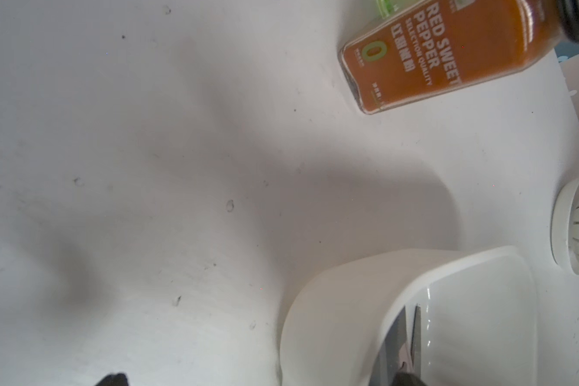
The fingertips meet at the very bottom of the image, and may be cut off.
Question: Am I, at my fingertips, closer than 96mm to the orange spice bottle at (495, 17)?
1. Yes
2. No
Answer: 2. No

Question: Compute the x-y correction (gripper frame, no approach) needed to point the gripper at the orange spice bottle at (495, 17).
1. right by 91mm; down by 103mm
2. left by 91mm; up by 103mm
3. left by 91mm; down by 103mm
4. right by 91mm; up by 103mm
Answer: 4. right by 91mm; up by 103mm

